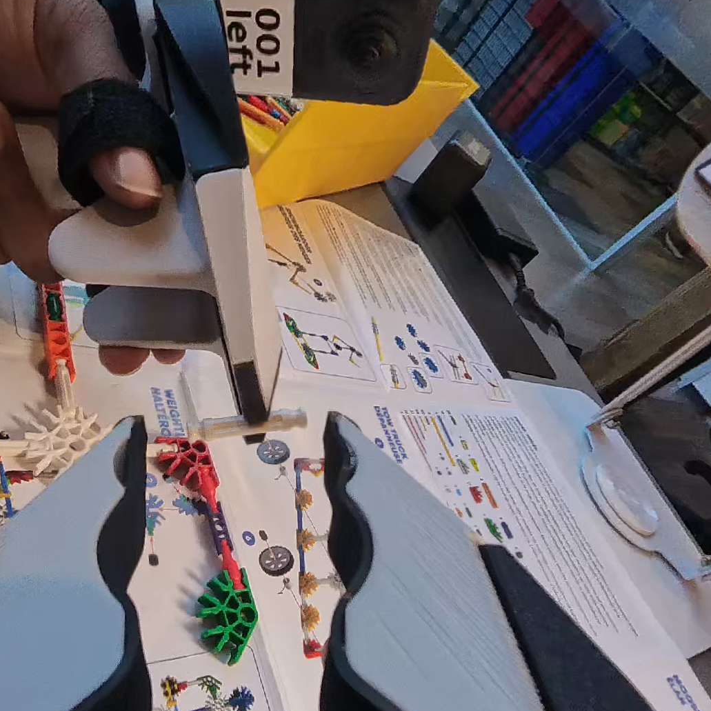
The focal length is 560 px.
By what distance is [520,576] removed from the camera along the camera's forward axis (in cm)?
8.8

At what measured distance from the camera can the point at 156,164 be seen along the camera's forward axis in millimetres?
160

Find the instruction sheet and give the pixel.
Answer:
(513, 530)

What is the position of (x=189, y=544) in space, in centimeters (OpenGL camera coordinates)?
(-6.7, -7.6, -20.3)

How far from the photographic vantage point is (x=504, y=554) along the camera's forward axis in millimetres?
93

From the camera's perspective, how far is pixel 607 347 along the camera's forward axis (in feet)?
8.760

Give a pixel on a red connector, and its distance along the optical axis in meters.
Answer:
(185, 458), 0.221 meters

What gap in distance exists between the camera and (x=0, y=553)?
7.5 centimetres

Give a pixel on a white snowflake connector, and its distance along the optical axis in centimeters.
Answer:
[59,437], 19.5 centimeters

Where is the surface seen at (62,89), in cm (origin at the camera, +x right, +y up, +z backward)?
(-9.1, 7.7, -17.4)

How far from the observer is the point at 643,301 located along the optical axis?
171.63 inches

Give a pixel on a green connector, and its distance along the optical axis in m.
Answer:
(229, 607), 0.193 m

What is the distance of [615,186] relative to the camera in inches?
233.86

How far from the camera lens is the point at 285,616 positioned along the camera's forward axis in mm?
209
